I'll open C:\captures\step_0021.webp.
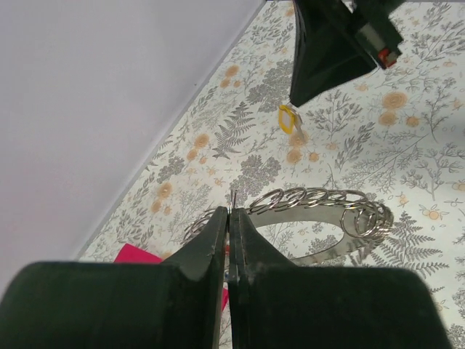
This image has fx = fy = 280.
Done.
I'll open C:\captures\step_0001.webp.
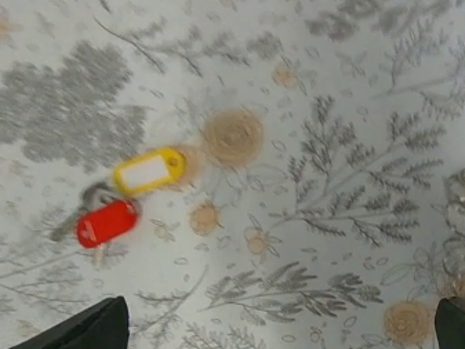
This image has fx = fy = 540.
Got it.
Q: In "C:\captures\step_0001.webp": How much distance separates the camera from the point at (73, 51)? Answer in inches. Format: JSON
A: {"estimate_in": 15.5}
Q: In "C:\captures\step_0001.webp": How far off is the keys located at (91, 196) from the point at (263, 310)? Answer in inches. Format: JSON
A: {"estimate_in": 5.5}
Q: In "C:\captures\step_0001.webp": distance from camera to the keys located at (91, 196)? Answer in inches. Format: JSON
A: {"estimate_in": 14.7}
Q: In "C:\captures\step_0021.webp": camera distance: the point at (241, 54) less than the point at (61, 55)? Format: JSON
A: {"estimate": false}
